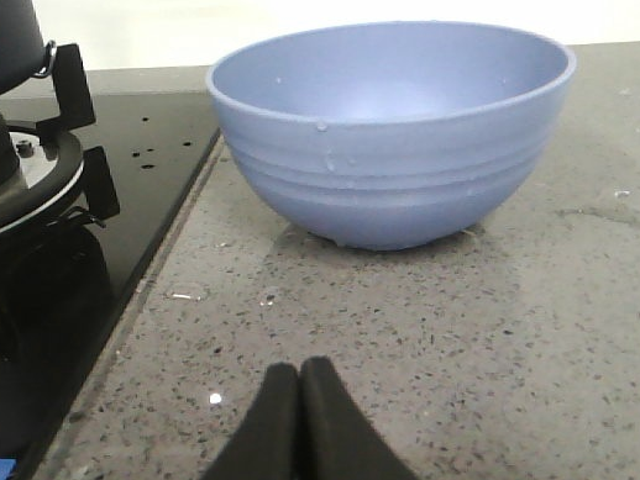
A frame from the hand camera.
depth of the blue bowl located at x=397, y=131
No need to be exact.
8 inches

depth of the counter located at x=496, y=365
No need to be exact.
8 inches

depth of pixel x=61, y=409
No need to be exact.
7 inches

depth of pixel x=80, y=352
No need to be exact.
8 inches

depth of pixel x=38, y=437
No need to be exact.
7 inches

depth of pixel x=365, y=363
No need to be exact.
8 inches

